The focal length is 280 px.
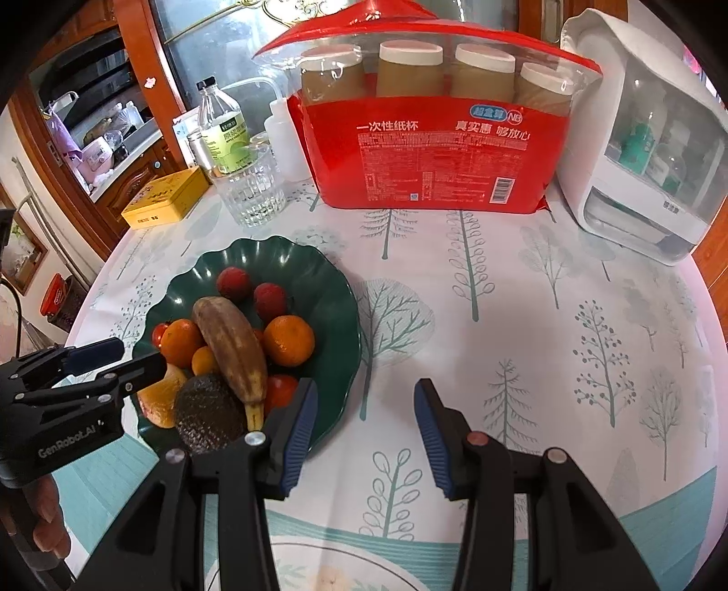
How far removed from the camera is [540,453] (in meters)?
0.163

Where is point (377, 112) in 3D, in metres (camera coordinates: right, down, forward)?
(0.011, -0.173, 0.193)

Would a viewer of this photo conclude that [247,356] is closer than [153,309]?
Yes

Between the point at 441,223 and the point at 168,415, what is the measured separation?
12.98 inches

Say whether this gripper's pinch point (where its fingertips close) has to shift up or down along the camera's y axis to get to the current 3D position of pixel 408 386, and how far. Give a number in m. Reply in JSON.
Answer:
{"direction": "down", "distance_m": 0.020}

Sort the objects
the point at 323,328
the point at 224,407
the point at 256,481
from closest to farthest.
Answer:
the point at 256,481 → the point at 224,407 → the point at 323,328

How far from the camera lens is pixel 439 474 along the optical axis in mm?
75

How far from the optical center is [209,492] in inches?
2.49

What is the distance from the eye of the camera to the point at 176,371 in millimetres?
190

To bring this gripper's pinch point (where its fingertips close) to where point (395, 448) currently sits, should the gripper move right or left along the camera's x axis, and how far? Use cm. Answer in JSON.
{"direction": "right", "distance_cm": 2.1}

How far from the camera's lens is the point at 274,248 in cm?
26.6

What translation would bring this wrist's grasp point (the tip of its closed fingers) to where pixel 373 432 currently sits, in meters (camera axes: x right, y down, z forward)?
(0.005, 0.051, 0.062)

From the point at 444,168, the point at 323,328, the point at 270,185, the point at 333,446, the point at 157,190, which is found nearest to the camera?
the point at 333,446

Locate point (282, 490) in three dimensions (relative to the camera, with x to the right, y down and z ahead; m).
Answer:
(-0.023, 0.050, 0.065)

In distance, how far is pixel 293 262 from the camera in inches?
10.21

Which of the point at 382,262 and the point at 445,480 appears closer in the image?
the point at 445,480

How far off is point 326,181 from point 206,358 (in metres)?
0.223

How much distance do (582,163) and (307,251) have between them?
0.333m

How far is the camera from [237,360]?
15.9 centimetres

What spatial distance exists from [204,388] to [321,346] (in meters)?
0.097

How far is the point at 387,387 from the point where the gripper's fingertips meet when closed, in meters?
0.083

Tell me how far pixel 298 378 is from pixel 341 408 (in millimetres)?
50

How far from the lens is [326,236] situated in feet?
0.985

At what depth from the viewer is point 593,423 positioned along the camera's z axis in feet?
0.534

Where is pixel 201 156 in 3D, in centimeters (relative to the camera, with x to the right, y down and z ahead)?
(-28.8, -27.6, 36.9)

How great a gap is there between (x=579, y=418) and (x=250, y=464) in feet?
0.785

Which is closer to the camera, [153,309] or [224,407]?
[224,407]
